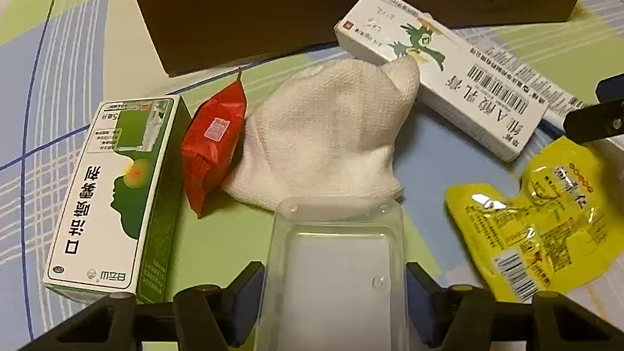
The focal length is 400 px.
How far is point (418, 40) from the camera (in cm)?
20.8
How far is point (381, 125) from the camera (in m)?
0.177
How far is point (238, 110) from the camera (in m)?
0.187
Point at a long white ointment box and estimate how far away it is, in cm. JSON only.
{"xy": [451, 76], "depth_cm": 20.3}
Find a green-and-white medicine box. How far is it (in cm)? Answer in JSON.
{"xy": [117, 198], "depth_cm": 16.8}
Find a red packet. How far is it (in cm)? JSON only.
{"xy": [213, 145], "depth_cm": 17.6}
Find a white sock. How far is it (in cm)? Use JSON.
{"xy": [329, 134], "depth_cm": 18.0}
